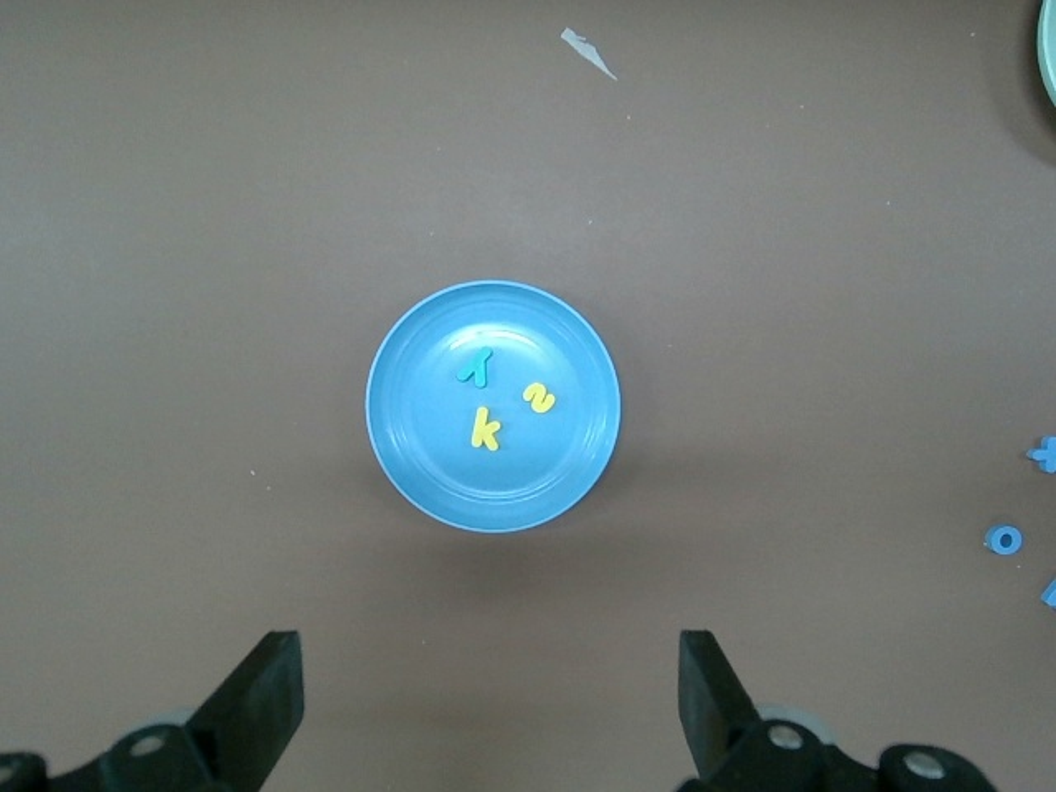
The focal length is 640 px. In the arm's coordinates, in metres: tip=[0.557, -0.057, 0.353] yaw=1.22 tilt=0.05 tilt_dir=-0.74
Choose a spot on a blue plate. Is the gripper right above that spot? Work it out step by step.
Blue plate: at (492, 388)
Where the gripper would land: (529, 419)
Error right in the picture ≈ -0.029 m
Error up in the picture ≈ 0.026 m
Picture right, in the arm's axes = (cos(yaw), sin(yaw)) = (cos(1.22), sin(1.22)) = (0.344, 0.939)
Picture up, in the arm's axes = (-sin(yaw), cos(yaw)) = (-0.939, 0.344)
Move = error right × picture right + error up × picture up = -0.029 × (0.344, 0.939) + 0.026 × (-0.939, 0.344) = (-0.034, -0.018) m
Target = tip + move = (0.557, -0.057) + (-0.034, -0.018) = (0.523, -0.075) m
Distance to move = √((-0.034)² + (-0.018)²) = 0.038 m
Lined up (within 0.02 m)? 0.038 ≥ 0.02, so no
